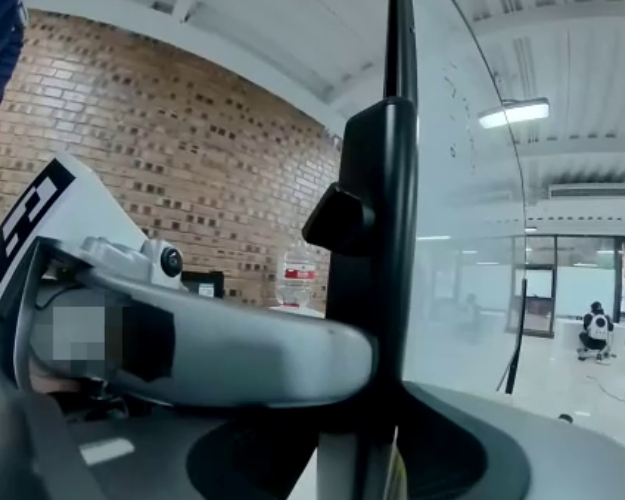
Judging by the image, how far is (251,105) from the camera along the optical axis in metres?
1.337

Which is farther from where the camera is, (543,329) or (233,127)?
(543,329)

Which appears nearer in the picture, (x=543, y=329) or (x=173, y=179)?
(x=173, y=179)

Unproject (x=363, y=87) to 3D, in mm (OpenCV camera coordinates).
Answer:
(322, -1244, 1494)

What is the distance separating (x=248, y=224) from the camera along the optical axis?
134.5 cm

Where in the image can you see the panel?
[462,230]

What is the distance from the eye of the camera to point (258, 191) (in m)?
1.389

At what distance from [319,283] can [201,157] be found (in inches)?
43.56

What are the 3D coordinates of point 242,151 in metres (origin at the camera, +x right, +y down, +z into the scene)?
(-0.430, -0.587, 1.317)

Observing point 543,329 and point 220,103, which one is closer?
point 220,103

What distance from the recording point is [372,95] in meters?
1.583

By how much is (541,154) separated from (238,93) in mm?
2686

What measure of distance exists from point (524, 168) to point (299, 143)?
2.623 meters

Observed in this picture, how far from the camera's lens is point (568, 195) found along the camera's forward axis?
1.603 m

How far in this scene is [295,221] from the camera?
5.077 feet

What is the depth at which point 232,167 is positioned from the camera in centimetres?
128.2

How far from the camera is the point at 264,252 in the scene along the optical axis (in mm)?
1403

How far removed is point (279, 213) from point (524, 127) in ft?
7.680
